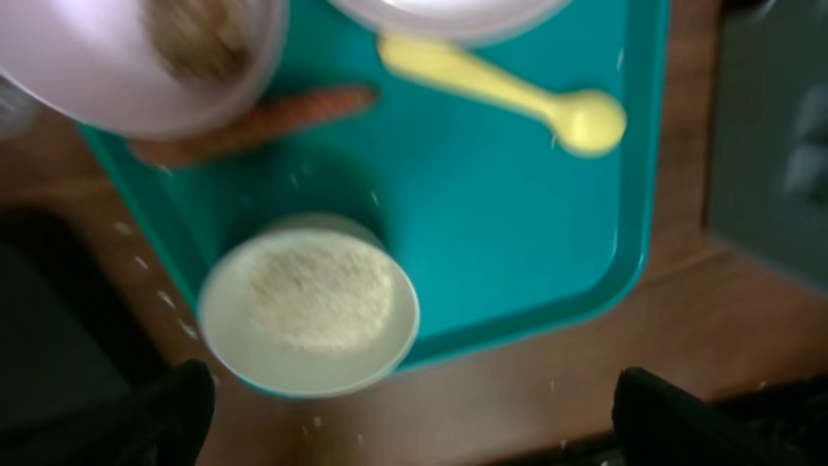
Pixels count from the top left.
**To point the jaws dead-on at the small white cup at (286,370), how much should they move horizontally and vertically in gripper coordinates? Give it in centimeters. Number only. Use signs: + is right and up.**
(-8.3, -12.8)

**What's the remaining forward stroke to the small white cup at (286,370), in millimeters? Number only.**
135

